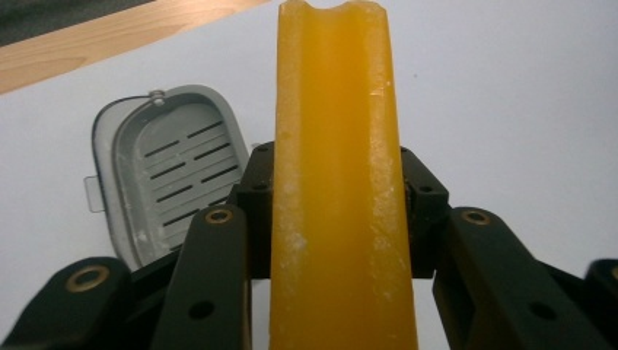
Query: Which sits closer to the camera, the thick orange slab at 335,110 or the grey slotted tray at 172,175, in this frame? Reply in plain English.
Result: Going with the thick orange slab.
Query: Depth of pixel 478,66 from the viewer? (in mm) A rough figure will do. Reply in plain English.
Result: Roughly 297 millimetres from the viewpoint.
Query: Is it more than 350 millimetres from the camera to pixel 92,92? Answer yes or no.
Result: no
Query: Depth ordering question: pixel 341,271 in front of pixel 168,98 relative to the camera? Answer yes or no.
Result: yes
